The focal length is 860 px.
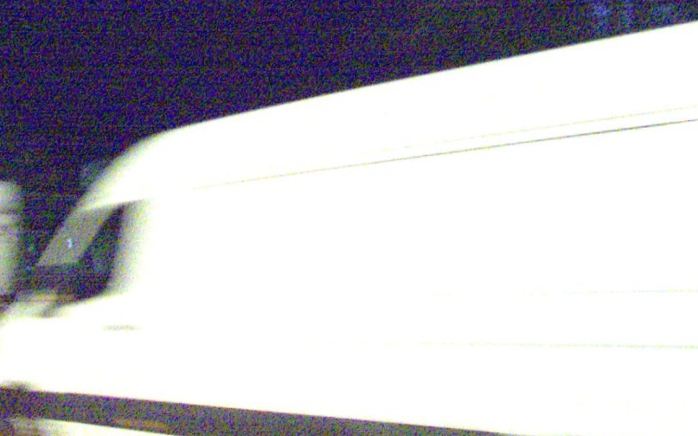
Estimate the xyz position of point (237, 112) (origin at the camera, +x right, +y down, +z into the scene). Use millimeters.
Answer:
(-715, -643, 5466)

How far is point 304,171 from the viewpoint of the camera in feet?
16.4

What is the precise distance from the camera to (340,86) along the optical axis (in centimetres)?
499

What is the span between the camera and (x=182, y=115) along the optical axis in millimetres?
5501

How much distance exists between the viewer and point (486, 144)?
14.3 feet

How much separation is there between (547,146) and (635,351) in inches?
39.1

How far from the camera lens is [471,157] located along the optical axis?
14.5 feet

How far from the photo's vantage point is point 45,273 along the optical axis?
5923 mm

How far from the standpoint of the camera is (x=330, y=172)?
4.90m

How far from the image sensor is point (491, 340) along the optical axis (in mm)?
4170

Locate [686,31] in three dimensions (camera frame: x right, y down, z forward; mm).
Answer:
(1434, -775, 4060)

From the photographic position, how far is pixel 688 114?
392 centimetres

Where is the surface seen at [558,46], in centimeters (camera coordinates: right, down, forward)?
(97, -79, 437)
